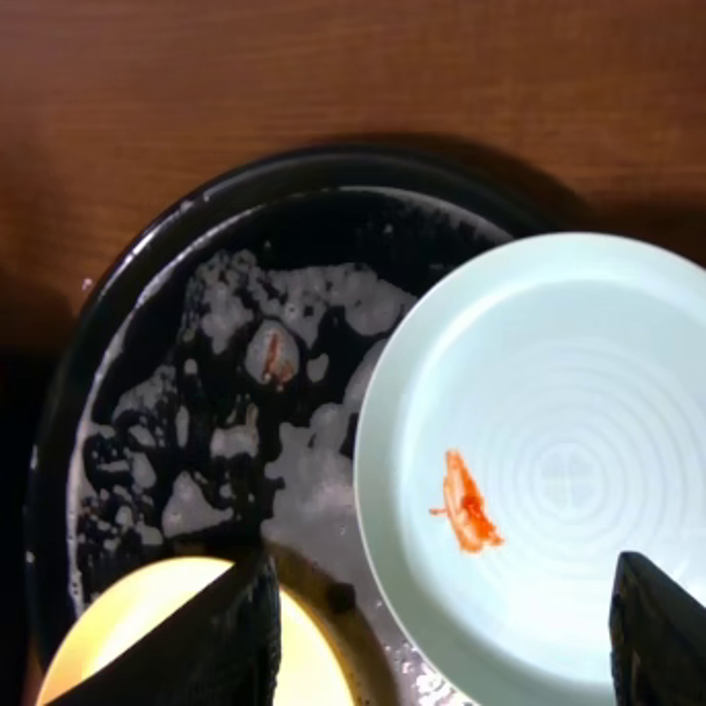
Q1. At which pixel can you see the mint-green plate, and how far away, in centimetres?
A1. [608, 473], 25.6 cm

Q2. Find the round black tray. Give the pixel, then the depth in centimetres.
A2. [76, 413], 38.3 cm

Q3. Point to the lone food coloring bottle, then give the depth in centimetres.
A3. lone food coloring bottle not visible

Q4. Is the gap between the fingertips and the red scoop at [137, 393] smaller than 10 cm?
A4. no red scoop visible

